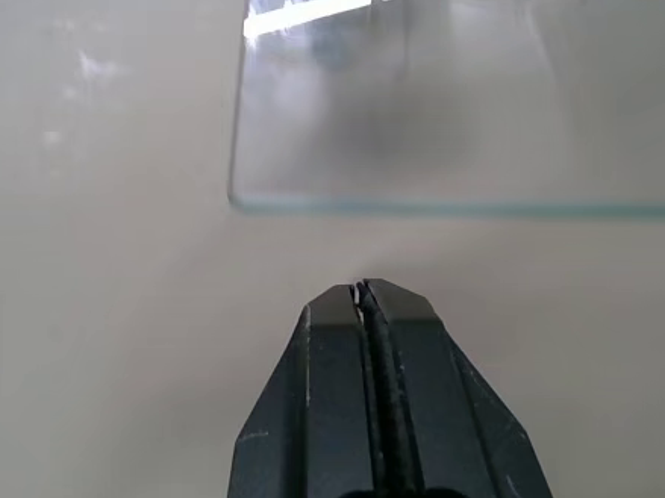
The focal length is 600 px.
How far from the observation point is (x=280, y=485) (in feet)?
0.198

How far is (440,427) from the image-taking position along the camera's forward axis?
63 millimetres

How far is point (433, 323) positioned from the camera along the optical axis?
0.249 ft

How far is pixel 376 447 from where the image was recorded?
64mm

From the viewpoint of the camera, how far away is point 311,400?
0.066 metres

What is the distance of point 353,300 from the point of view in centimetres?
8.7

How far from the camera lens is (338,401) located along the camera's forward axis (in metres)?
0.066
